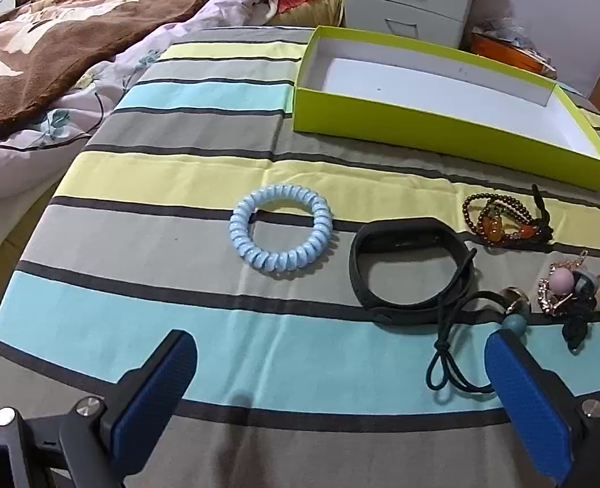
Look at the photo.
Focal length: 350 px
- Out of pixel (270, 20) and the black wristband @ (409, 270), which is closer in?
- the black wristband @ (409, 270)
- Looking at this photo, what's the depth of the striped cloth @ (208, 296)?
- 16.0 cm
- how far between the striped cloth @ (208, 296) and pixel (270, 20)
- 82.8 cm
- the depth at the green tray @ (434, 126)?
- 21.1 cm
- depth from camera for pixel (479, 318)
- 15.6 cm
- distance from camera to pixel (129, 128)?
- 23.8 cm
